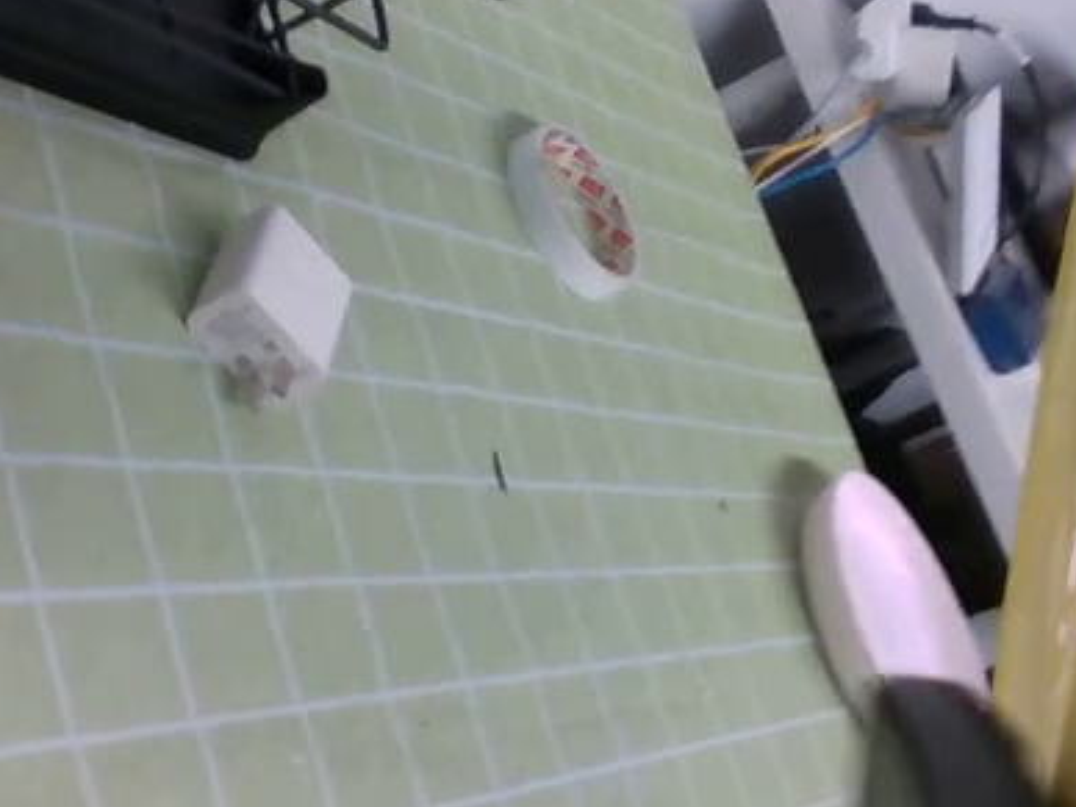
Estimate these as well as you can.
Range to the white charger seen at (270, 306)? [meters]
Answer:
approximately 0.552m
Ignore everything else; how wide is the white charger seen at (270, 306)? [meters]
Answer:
approximately 0.053m
